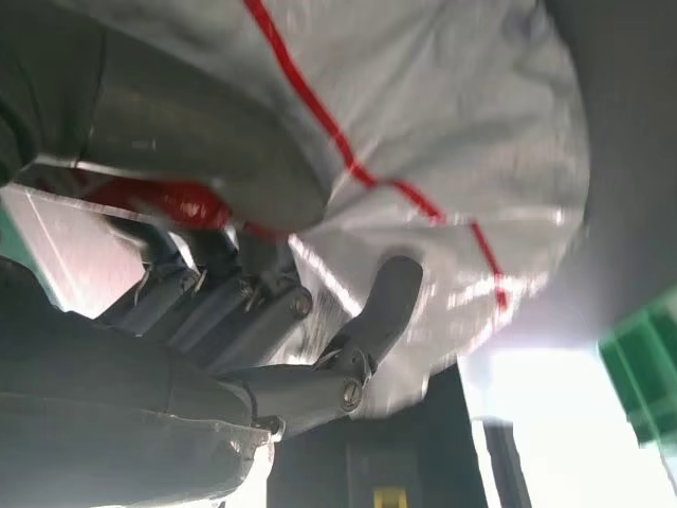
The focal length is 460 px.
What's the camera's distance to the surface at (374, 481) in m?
0.263m.
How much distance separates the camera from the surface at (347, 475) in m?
0.265m.
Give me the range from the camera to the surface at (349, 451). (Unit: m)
0.271m.
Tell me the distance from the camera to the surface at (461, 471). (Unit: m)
0.271m.
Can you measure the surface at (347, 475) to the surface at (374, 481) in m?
0.016m.
